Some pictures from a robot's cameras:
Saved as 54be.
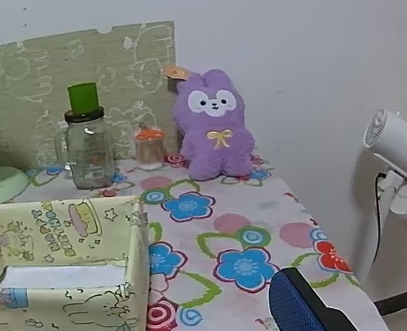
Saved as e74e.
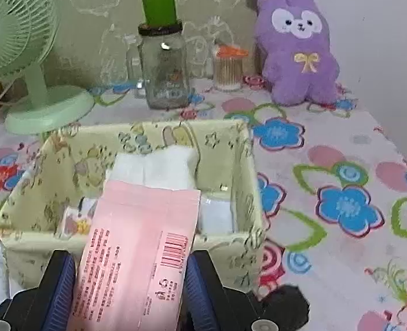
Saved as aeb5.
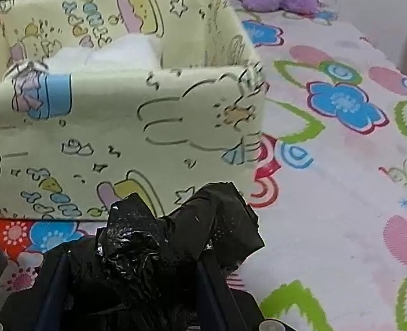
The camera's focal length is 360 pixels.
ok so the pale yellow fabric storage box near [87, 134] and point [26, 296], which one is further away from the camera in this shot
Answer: the pale yellow fabric storage box near [87, 134]
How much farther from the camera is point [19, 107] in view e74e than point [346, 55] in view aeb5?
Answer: 20 cm
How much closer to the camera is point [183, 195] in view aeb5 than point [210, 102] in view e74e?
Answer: 41 cm
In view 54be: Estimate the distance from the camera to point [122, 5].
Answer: approximately 64 cm
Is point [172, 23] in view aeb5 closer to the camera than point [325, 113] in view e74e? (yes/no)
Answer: yes
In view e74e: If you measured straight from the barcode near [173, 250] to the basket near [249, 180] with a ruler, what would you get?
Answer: approximately 15 cm
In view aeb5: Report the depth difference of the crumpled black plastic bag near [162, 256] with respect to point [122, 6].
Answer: approximately -15 cm
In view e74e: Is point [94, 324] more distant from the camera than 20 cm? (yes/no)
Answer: no
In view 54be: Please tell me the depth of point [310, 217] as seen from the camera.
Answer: approximately 51 cm
